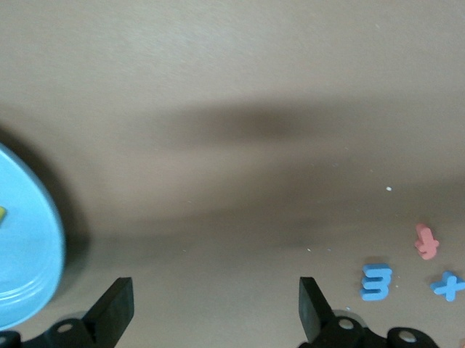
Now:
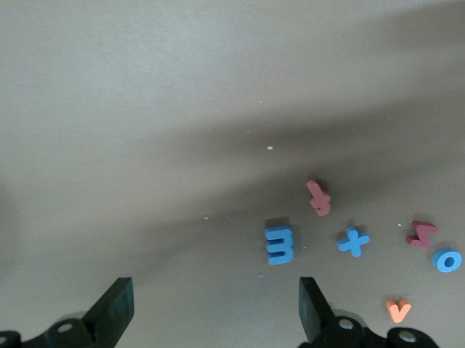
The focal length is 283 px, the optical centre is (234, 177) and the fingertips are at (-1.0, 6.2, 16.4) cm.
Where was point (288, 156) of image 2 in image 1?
[404, 199]
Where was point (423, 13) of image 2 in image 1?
out of view
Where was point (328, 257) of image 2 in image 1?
[421, 299]
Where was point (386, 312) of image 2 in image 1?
out of view
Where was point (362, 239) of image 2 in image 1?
[460, 285]
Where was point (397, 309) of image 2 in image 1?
out of view
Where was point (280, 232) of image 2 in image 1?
[381, 271]
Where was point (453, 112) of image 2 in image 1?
out of view
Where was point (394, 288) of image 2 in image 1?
out of view
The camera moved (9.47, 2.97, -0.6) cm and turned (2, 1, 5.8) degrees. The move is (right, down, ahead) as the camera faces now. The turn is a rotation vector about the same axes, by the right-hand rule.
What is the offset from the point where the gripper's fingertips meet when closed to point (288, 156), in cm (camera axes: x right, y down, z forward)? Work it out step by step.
Match in image 1: (404, 199)
Lens distortion: small
Without the rotation = (404, 199) rotated by (-2, -1, -5.8) degrees = (400, 192)
Parallax in x = 400 - 288 = 112 px
Pixels from centre = 400 - 234 = 166 px
Depth = (focal length * move right - pixels from centre * move ahead) / parallax = (283 * 9.47 - 166 * (-0.6)) / 112 = (2680.01 - (-99.6)) / 112 = 2779.61 / 112 = 24.8 cm
Right of the camera = (x - centre x) * depth / focal length = (288 - 234) * 24.8 / 283 = 4.7 cm
Down from the camera = (y - centre y) * depth / focal length = (156 - 177) * 24.8 / 283 = -1.8 cm
From the fingertips = (right, down, depth) - fingertips = (4.7, -1.8, 24.8) - (-1.0, 6.2, 16.4) = (5.7, -8.0, 8.4) cm
If I closed now, would that point be between the fingertips? no
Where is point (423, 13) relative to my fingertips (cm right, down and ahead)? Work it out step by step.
Match in image 1: out of view, so can't triangulate
Depth ≈ 21.5 cm
Right of the camera ≈ 14.6 cm
Down from the camera ≈ -12.6 cm
From the fingertips = (right, down, depth) - fingertips = (14.6, -12.6, 21.5) - (-1.0, 6.2, 16.4) = (15.6, -18.8, 5.1) cm
If I closed now, would that point be between the fingertips? no
